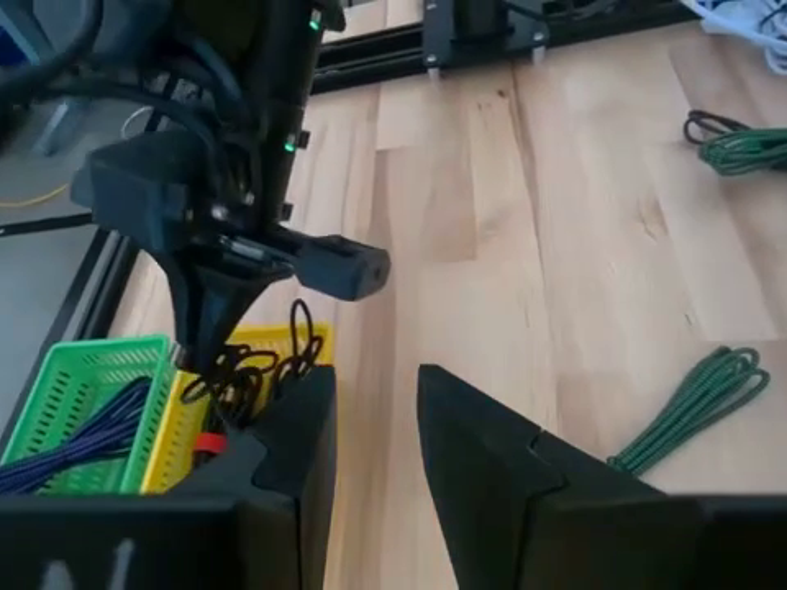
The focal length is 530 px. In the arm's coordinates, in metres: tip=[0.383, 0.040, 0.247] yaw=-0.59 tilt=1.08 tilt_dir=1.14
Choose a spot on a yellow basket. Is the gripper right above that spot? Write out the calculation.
Yellow basket: at (189, 418)
Where the gripper would land: below the picture
Offset right in the picture ≈ -0.175 m
Offset up in the picture ≈ 0.121 m
Picture right, in the arm's axes = (cos(yaw), sin(yaw)) = (cos(-0.59), sin(-0.59)) = (0.831, -0.556)
Picture up, in the arm's axes = (-sin(yaw), cos(yaw)) = (0.556, 0.831)
Move = offset right * picture right + offset up * picture up = -0.175 * (0.831, -0.556) + 0.121 * (0.556, 0.831) = (-0.078, 0.198) m
New position = tip + move = (0.383, 0.040) + (-0.078, 0.198) = (0.305, 0.238) m
Distance to move = sqrt((-0.078)^2 + 0.198^2) = 0.213 m
Lined up (within 0.02 m)? 0.213 >= 0.02, so no
